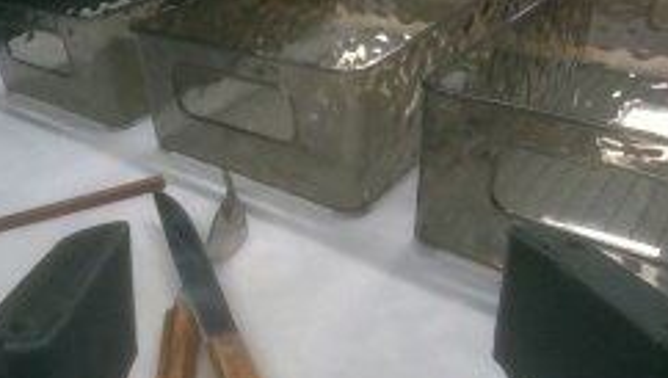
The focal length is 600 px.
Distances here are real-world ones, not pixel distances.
range point (313, 73) to point (550, 329) - 7.7 in
depth diff point (404, 288) - point (550, 329) - 6.6 in
camera-to-point (78, 42) distance - 14.5 in
point (224, 241) depth from viewpoint - 11.1 in
point (575, 131) observed depth - 8.4 in
depth diff point (313, 73) - point (592, 324) - 7.4 in
